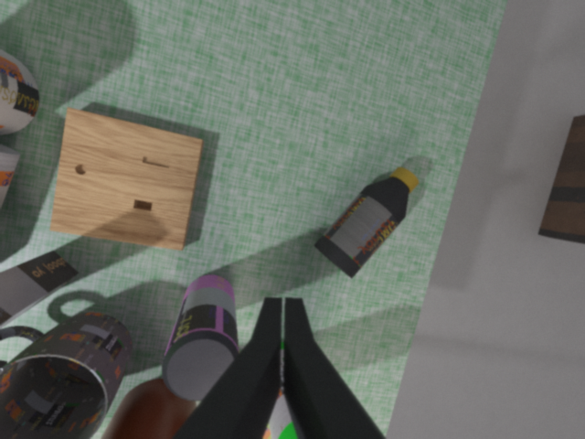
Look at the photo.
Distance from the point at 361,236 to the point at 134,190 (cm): 22.8 cm
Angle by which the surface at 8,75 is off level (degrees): 90 deg
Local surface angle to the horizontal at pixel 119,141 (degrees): 0 deg
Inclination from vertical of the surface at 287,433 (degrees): 0 deg
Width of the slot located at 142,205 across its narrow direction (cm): 0.9 cm
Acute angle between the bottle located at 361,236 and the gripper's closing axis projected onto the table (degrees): 49 deg
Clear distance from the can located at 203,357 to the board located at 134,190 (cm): 3.7 cm
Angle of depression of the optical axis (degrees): 75 deg
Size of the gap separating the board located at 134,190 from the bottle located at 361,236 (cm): 13.5 cm
